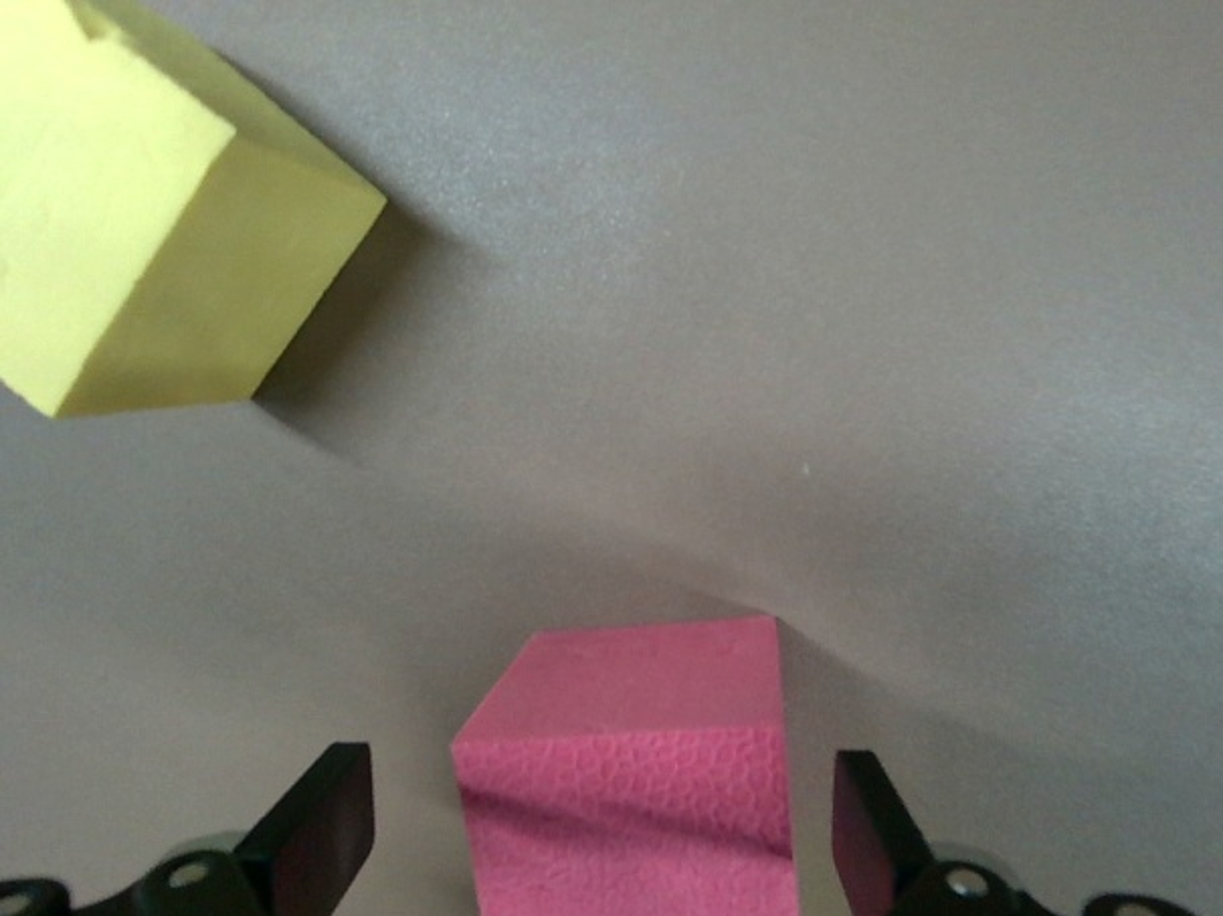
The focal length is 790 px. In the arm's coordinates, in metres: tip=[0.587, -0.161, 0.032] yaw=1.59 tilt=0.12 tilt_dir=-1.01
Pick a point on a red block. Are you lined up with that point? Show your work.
Red block: pixel (629, 799)
Going straight down, the gripper lands at: (604, 790)
Error right in the image ≈ 0.008 m
Error up in the image ≈ 0.011 m
Image right, in the arm's axes = (cos(yaw), sin(yaw)) = (cos(1.59), sin(1.59)) = (-0.019, 1.000)
Image up, in the arm's axes = (-sin(yaw), cos(yaw)) = (-1.000, -0.019)
Move = error right × image right + error up × image up = 0.008 × (-0.019, 1.000) + 0.011 × (-1.000, -0.019) = (-0.011, 0.008) m
New position = tip + move = (0.587, -0.161) + (-0.011, 0.008) = (0.576, -0.153) m
Distance to move = √((-0.011)² + 0.008²) = 0.014 m
Lined up (within 0.02 m)? 0.014 < 0.02, so yes
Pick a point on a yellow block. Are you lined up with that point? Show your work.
Yellow block: pixel (144, 205)
Going straight down, the gripper lands at: (604, 790)
Error right in the image ≈ -0.072 m
Error up in the image ≈ 0.115 m
Image right, in the arm's axes = (cos(yaw), sin(yaw)) = (cos(1.59), sin(1.59)) = (-0.019, 1.000)
Image up, in the arm's axes = (-sin(yaw), cos(yaw)) = (-1.000, -0.019)
Move = error right × image right + error up × image up = -0.072 × (-0.019, 1.000) + 0.115 × (-1.000, -0.019) = (-0.114, -0.074) m
New position = tip + move = (0.587, -0.161) + (-0.114, -0.074) = (0.473, -0.235) m
Distance to move = √((-0.114)² + (-0.074)²) = 0.136 m
Lined up (within 0.02 m)? 0.136 ≥ 0.02, so no
